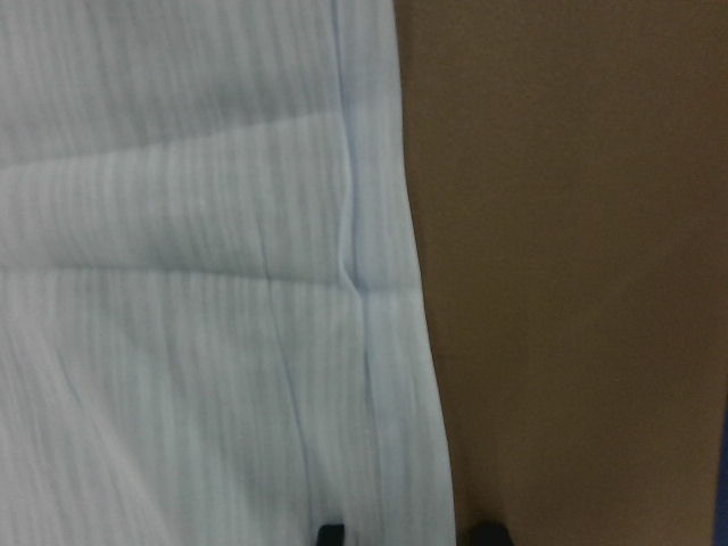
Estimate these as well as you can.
How far from the camera would you say point (427, 57) is?

approximately 128mm

Distance of point (427, 57) relative to point (640, 142)?

approximately 56mm

How far would I have to move to get from point (569, 113) to point (391, 439) in a straight line?

approximately 95mm

distance from camera to point (391, 439)?

approximately 142mm

Please report the distance between the lens and point (569, 113).

approximately 129mm

distance from camera to point (408, 503)?

approximately 145mm

Point (625, 207) is how far from the camera?

approximately 131mm

